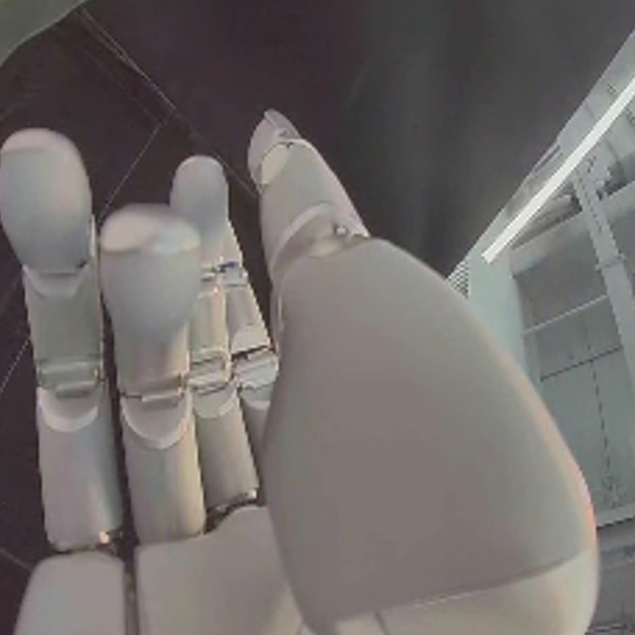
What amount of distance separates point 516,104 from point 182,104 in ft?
3.022

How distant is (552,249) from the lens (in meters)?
2.659

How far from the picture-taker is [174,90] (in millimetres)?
876

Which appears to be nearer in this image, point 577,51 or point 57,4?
point 57,4

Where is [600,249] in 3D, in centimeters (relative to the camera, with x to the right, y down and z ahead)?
(177.9, -31.0, 195.0)

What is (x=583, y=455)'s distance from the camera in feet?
6.723

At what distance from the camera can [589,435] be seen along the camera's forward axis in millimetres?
2072

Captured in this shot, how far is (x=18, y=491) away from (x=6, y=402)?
0.137 m

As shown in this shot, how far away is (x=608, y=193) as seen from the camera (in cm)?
245.0

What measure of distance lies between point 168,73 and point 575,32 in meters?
1.094

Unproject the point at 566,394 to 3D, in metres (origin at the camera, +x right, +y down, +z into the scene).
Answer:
(1.767, 0.472, 2.324)

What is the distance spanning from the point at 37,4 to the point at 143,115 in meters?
0.732

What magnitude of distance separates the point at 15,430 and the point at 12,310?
184mm

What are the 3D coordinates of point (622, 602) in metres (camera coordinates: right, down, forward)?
(1.625, 1.293, 1.435)

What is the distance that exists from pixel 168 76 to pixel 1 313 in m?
0.610

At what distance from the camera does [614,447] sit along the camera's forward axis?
1896 millimetres

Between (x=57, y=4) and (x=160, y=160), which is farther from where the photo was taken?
(x=160, y=160)

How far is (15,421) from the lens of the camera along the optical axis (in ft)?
1.904

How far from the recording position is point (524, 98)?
0.877m

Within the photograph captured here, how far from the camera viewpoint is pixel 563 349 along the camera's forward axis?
8.089 ft
